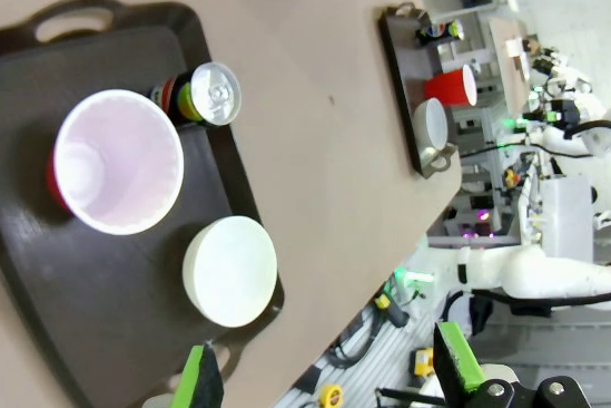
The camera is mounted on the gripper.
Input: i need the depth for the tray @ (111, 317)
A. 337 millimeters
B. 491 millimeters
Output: A
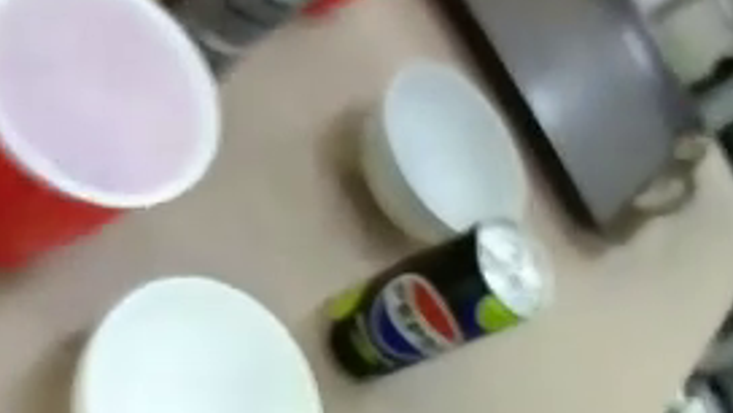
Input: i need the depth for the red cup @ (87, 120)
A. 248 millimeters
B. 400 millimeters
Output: B
